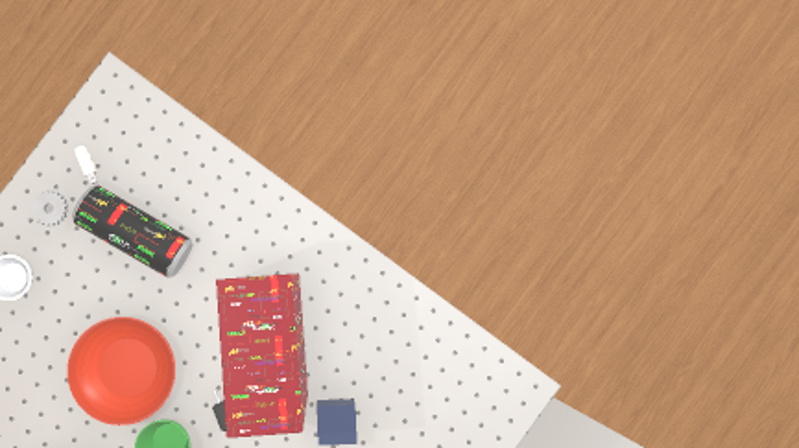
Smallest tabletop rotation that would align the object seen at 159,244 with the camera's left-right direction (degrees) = 30
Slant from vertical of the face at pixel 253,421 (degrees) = 90
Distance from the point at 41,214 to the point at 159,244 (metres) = 0.161
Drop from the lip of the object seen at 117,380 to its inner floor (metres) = 0.031
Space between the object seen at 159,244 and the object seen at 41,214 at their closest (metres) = 0.019
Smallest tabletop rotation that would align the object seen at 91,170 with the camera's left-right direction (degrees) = 66
